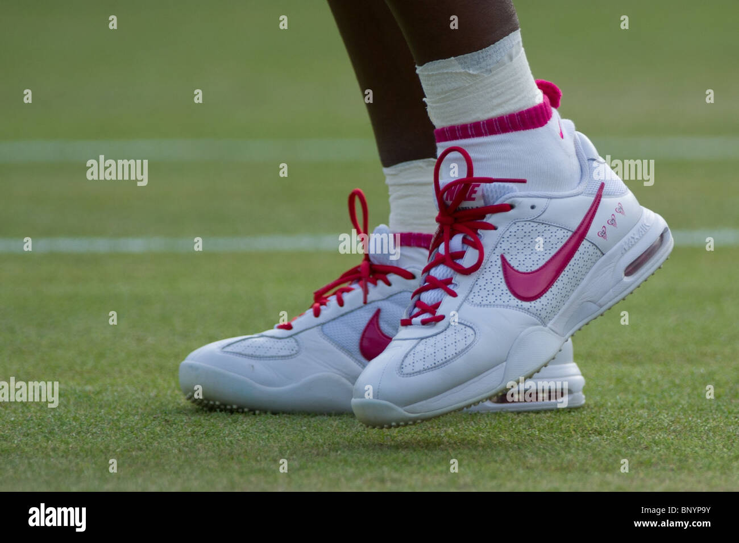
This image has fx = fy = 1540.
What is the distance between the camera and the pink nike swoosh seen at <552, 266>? 1.22 m
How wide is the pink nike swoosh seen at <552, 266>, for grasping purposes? 0.05 m
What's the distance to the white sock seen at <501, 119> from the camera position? 1.21 m
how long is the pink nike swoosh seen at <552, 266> 0.11 m
